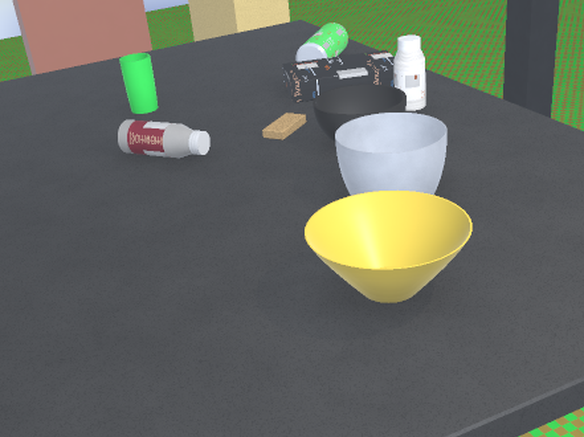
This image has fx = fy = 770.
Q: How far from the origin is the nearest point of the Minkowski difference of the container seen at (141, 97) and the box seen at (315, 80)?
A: 19.8 cm.
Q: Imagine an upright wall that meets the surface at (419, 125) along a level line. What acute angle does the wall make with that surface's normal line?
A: 88°.
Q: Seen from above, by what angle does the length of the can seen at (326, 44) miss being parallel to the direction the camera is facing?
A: 21°.
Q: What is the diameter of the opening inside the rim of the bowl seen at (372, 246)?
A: 13.7 cm.
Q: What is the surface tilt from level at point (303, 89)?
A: 90°.
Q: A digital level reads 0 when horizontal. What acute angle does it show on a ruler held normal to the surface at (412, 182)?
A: 10°.
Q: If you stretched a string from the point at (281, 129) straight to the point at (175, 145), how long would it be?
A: 14.3 cm.
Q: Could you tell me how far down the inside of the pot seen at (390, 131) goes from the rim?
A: 6.3 cm.
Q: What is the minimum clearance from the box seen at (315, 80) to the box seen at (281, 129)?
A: 7.2 cm.
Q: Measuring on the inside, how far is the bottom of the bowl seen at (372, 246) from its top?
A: 5.6 cm.
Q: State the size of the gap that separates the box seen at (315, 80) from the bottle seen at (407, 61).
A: 5.7 cm.
